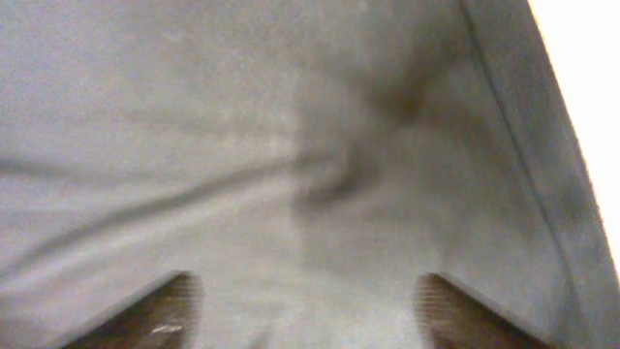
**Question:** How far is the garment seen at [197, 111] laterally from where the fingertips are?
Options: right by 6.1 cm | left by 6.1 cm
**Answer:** left by 6.1 cm

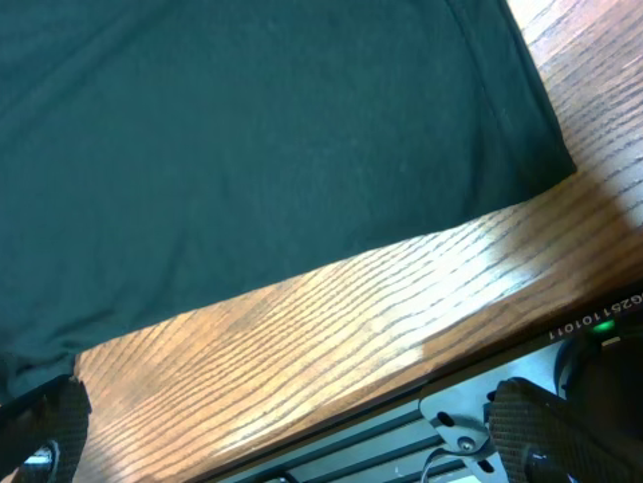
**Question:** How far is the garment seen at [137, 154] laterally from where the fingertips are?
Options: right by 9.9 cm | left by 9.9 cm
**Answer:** left by 9.9 cm

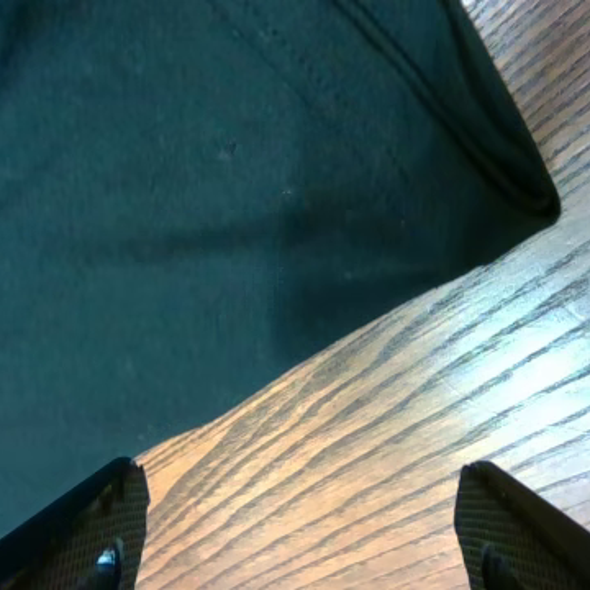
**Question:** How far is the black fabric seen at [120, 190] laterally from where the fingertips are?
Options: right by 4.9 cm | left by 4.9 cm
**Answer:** left by 4.9 cm

